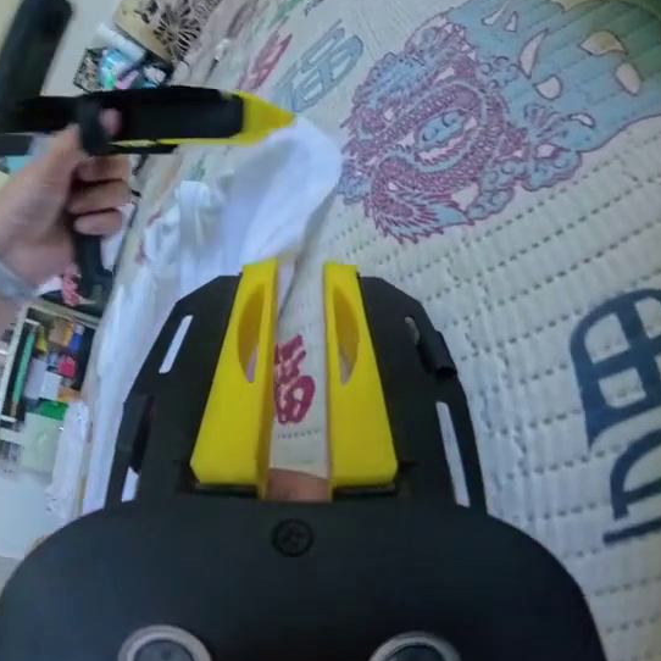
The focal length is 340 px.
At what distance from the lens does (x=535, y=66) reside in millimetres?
107

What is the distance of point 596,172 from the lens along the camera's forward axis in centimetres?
8.8

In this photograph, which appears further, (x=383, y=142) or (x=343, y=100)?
(x=343, y=100)

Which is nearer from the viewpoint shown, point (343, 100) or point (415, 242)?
point (415, 242)

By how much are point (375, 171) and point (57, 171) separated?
17.3cm

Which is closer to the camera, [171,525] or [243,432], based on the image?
[171,525]

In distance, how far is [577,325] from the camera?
3.44 inches

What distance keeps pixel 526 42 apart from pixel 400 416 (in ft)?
0.572

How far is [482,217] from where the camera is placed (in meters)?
0.118

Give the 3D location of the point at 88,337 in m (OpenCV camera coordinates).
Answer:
(-1.742, 0.110, 2.117)

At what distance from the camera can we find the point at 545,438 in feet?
0.286

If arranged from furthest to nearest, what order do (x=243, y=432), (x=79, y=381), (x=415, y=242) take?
(x=79, y=381)
(x=415, y=242)
(x=243, y=432)

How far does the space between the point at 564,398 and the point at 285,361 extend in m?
0.131

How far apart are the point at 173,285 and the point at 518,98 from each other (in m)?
0.363

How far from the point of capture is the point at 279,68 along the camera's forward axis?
0.337m

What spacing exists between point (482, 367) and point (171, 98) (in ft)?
0.593

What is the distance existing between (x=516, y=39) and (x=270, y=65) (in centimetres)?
38.7

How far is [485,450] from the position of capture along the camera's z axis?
9.9 cm

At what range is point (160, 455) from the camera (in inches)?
2.46

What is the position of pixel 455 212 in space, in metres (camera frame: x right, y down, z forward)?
(0.051, -0.045, 0.127)

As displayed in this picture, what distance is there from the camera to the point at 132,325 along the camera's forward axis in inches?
18.33

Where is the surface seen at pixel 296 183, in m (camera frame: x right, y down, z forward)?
(-0.022, -0.099, 0.217)

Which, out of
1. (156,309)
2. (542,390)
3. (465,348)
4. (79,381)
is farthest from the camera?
(79,381)
